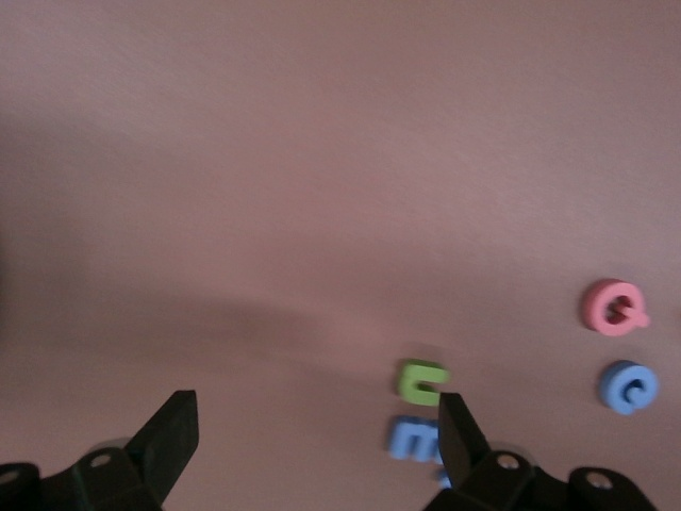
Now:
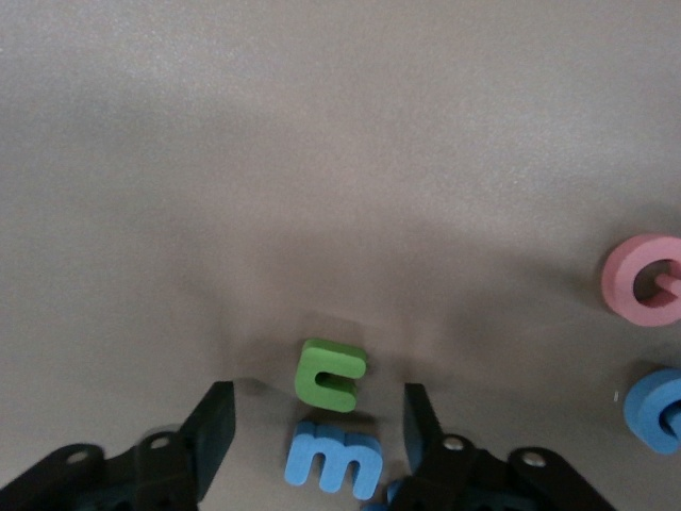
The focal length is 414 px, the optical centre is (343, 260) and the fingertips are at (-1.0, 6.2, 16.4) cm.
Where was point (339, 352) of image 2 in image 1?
[430, 367]
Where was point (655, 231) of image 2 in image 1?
[617, 279]
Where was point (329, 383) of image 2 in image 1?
[423, 387]
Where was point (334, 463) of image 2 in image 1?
[424, 441]
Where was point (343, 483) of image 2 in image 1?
[428, 455]
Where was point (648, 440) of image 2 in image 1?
[615, 406]
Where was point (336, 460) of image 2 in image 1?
[425, 439]
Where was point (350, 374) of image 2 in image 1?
[438, 380]
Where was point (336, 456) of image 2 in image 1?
[425, 436]
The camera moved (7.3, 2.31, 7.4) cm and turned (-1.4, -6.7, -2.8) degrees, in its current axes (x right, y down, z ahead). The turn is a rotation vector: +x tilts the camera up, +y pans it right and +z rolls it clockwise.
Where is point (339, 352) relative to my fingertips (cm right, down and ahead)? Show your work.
Same point in image 1: (430, 367)
Lens distortion: small
Corrected for the turn = (430, 367) rotated by (1.4, 6.7, 2.8) degrees = (476, 365)
Parallax in x = 476 - 339 = 137 px
Pixels from centre = 476 - 343 = 133 px
Depth = (focal length · move right - pixels from centre · move ahead) / parallax = (414 · 7.3 - 133 · 7.4) / 137 = (3022.2 - 984.2) / 137 = 2038 / 137 = 14.9 cm
Right of the camera = (x - centre x) · depth / focal length = (339 - 343) · 14.9 / 414 = -0.1 cm
Down from the camera = (y - centre y) · depth / focal length = (352 - 260) · 14.9 / 414 = 3.3 cm
From the fingertips = (right, down, depth) - fingertips = (-0.1, 3.3, 14.9) - (-1.0, 6.2, 16.4) = (0.9, -2.9, -1.5) cm
Would the fingertips close on that exact spot? no
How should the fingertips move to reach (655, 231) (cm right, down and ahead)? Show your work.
Same point in image 1: (617, 279)
Lens distortion: small
Corrected for the turn = (617, 279) rotated by (1.4, 6.7, 2.8) degrees = (691, 286)
Parallax in y = 286 - 231 = 55 px
Pixels from centre = 286 - 260 = 26 px
Depth = (focal length · move down - pixels from centre · move ahead) / parallax = (414 · 2.31 - 26 · 7.4) / 55 = (956.34 - 192.4) / 55 = 763.94 / 55 = 13.9 cm
Right of the camera = (x - centre x) · depth / focal length = (655 - 343) · 13.9 / 414 = 10.5 cm
Down from the camera = (y - centre y) · depth / focal length = (231 - 260) · 13.9 / 414 = -1.0 cm
From the fingertips = (right, down, depth) - fingertips = (10.5, -1.0, 13.9) - (-1.0, 6.2, 16.4) = (11.5, -7.2, -2.5) cm
Would the fingertips close on that exact spot? no
